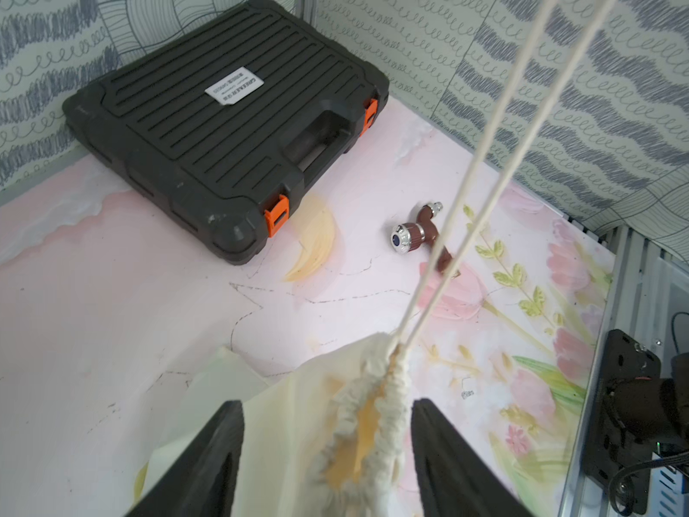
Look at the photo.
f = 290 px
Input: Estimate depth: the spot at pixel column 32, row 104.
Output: 31.6 cm.
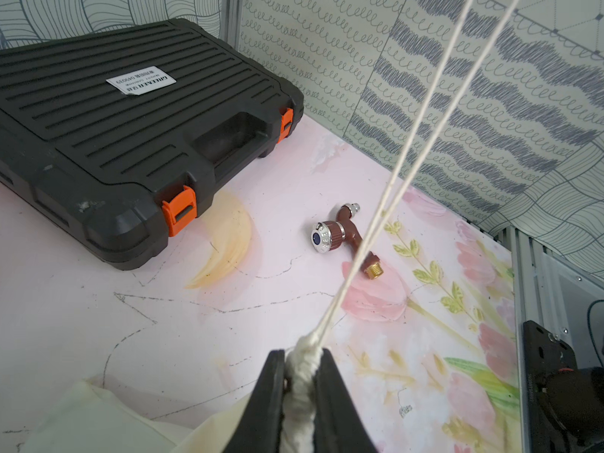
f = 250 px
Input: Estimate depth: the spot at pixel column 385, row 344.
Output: 30.7 cm.
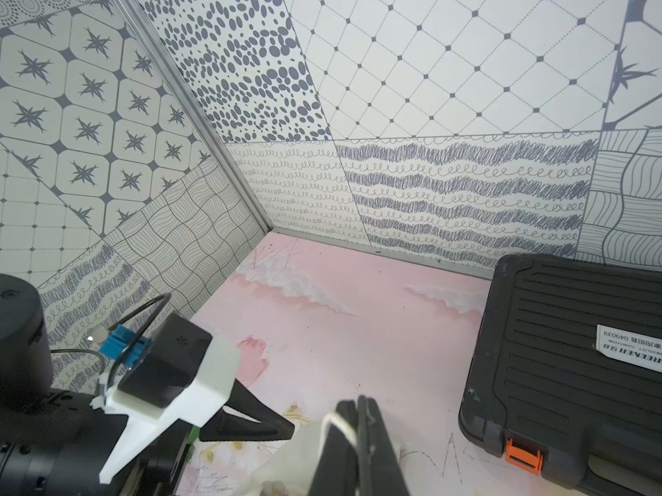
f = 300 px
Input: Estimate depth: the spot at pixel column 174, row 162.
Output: 77.4 cm.
